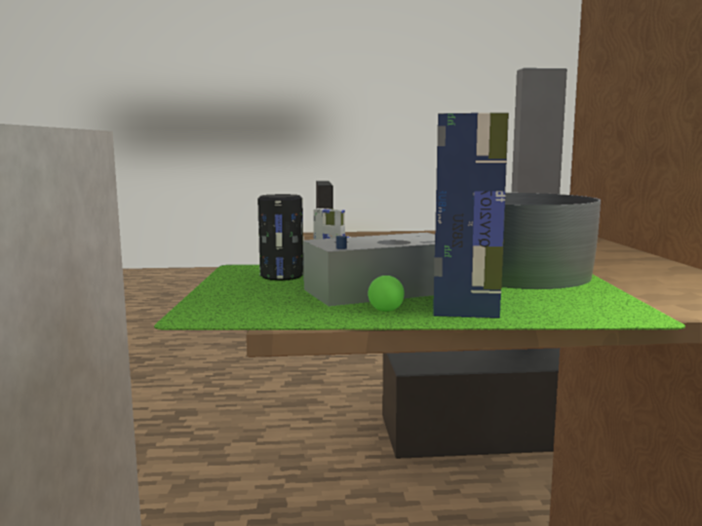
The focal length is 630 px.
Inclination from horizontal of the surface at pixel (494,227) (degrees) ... 90°
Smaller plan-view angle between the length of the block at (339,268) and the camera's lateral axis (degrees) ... 22°
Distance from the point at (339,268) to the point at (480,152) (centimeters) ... 21.7 centimeters
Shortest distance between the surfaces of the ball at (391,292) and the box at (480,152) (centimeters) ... 3.5 centimeters
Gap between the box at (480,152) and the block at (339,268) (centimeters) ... 0.6 centimeters
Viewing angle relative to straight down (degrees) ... 79°
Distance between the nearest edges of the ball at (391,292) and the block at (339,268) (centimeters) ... 2.6 centimeters
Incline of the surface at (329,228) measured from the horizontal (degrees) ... 90°
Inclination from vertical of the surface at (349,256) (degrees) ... 0°
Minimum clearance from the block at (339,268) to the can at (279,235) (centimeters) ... 6.0 centimeters
